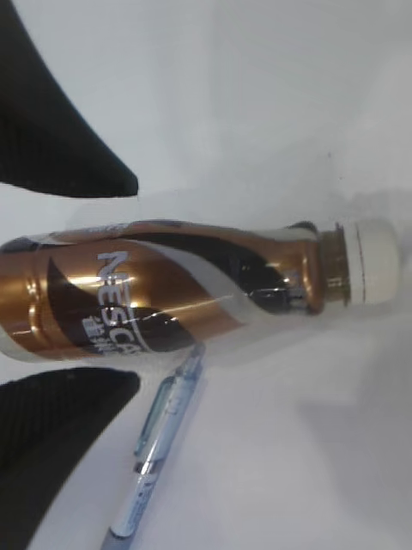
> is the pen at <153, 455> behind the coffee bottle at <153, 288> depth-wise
Yes.
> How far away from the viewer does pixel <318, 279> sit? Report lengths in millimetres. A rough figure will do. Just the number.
151
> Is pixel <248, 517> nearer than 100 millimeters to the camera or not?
No.
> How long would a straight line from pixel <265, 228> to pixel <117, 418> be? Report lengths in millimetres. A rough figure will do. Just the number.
121
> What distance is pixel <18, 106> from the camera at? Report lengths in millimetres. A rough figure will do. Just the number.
66
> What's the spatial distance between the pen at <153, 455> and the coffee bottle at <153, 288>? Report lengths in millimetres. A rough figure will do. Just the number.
93
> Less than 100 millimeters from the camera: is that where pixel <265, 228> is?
No.
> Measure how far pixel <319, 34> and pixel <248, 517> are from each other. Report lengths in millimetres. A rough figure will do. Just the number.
223
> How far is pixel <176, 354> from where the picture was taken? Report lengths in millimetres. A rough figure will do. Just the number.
207
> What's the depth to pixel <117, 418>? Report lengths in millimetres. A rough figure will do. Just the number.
215
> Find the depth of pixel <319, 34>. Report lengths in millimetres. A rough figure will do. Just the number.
194
